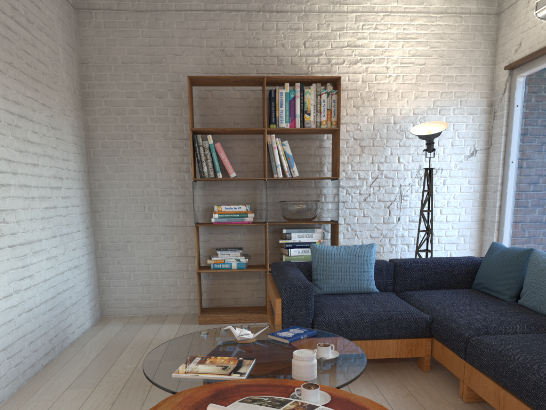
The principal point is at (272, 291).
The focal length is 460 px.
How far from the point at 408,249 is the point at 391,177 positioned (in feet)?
2.46

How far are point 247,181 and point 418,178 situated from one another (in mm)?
1710

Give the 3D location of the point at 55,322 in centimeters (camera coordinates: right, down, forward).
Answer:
(-165, 23, 352)

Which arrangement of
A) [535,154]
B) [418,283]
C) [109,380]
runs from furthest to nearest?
[535,154] → [418,283] → [109,380]

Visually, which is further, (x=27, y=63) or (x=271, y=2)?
(x=271, y=2)

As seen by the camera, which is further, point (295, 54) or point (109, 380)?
point (295, 54)

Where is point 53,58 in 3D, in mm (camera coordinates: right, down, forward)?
(-1711, -1817, 3626)

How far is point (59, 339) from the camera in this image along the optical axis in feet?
11.8

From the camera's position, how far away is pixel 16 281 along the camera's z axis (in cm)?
294

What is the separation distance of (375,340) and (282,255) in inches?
68.8

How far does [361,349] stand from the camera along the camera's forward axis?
7.65ft

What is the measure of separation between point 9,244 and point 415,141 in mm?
3668

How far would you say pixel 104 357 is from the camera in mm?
3491

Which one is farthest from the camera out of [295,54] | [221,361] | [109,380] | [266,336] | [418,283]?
[295,54]

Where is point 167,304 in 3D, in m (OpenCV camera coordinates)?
(-1.08, 0.13, 4.73)

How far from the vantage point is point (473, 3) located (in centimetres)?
436

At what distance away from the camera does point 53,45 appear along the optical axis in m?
3.63

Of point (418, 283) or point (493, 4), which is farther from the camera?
point (493, 4)

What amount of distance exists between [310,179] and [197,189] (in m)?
1.10

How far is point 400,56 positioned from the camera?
441 centimetres

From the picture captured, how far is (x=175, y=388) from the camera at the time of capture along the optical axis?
6.18 feet

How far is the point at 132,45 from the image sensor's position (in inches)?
167

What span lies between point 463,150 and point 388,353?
8.65 ft
